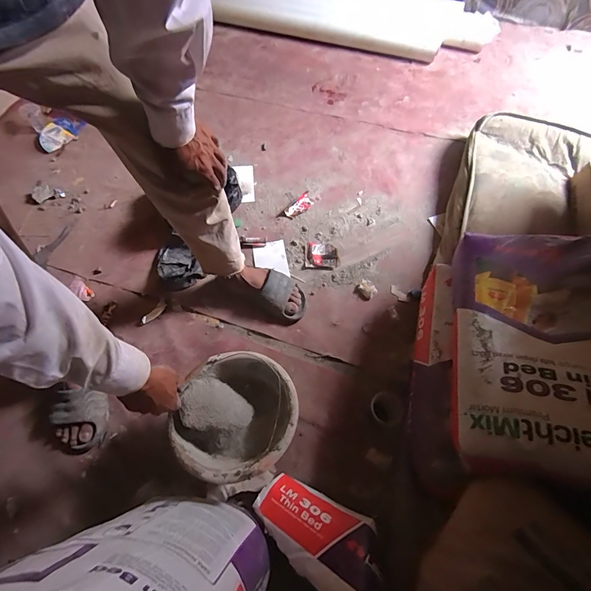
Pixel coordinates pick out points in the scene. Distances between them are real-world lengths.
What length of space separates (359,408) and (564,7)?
91.10 inches

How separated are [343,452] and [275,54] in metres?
1.81

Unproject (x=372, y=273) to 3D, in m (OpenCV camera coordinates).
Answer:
(0.241, -0.068, 1.029)

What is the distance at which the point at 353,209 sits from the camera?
1.15 metres

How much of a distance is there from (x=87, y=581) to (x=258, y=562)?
13.93 inches

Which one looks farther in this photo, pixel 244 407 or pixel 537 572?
pixel 244 407

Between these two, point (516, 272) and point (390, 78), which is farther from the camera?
point (390, 78)

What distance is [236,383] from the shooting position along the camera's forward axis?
2.402 feet

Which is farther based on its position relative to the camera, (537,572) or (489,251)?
(489,251)

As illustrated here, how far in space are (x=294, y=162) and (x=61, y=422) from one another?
109.8cm

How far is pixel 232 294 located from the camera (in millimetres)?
972

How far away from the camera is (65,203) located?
1.17 meters

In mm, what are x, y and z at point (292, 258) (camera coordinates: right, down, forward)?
(-9, -120, 1048)

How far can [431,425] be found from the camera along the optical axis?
747mm

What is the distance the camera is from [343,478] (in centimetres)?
75.9

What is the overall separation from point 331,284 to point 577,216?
2.791 ft

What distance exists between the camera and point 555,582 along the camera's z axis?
47.4 cm

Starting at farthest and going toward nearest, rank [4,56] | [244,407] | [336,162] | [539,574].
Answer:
[336,162]
[244,407]
[539,574]
[4,56]

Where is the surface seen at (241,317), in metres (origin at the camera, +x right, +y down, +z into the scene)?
(-0.156, 0.062, 0.947)

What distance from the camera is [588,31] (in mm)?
1685

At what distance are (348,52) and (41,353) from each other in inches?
75.44

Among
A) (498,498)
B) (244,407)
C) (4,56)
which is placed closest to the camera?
(4,56)

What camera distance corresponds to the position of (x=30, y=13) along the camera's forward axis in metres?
0.36
